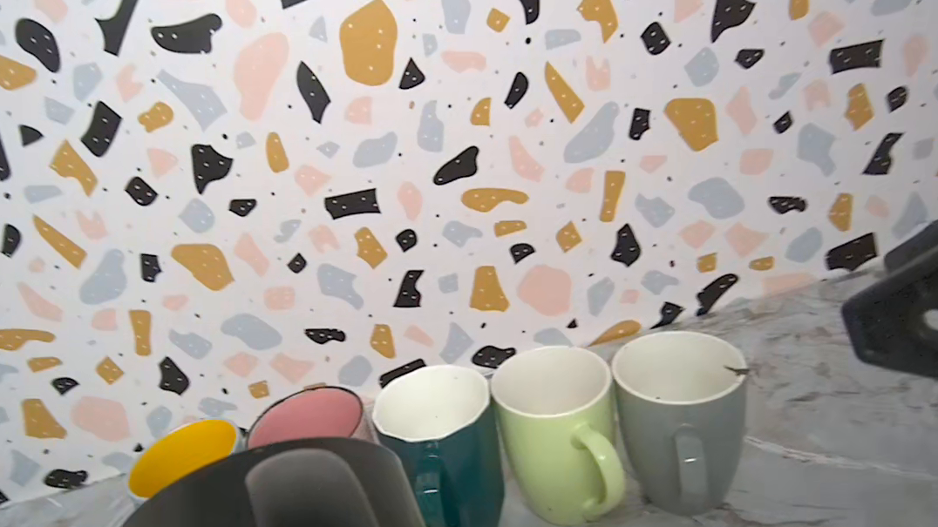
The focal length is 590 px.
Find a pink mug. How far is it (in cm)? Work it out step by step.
Position in the image: (317, 413)
Opposite edges: (256, 419), (365, 412)
Span in pixels = sqrt((365 - 256)^2 + (419 - 412)^2) = 109 px
Physical span ≈ 8.4 cm
Distance from the camera = focal length * physical span / span in pixels = 590 * 8.4 / 109 = 45.5 cm
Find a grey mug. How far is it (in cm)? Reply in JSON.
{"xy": [677, 373], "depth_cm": 42.6}
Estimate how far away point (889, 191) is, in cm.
61.8
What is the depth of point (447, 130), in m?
0.56
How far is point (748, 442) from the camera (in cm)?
46.1
